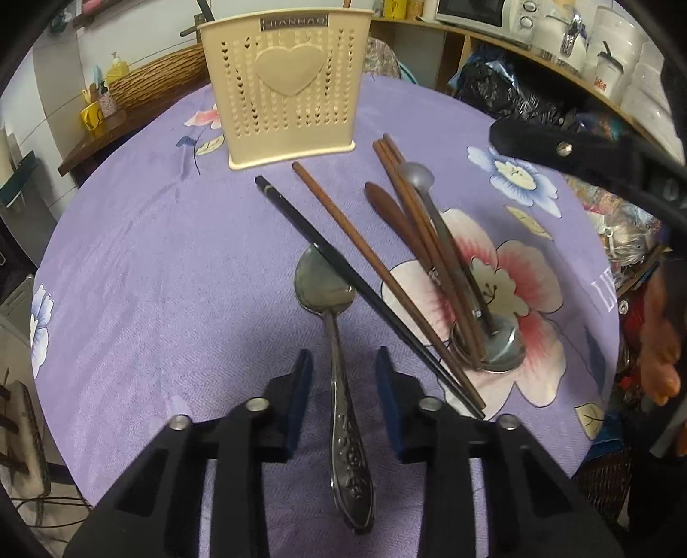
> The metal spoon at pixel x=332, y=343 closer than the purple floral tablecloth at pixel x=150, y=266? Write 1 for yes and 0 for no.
1
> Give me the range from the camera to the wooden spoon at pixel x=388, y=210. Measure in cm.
18.8
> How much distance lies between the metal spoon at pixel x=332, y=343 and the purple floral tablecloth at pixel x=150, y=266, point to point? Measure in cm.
15.1
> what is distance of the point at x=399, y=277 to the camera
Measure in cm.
16.8
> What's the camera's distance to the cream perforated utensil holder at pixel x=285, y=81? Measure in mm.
164
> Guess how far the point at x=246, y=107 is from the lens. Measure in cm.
17.5
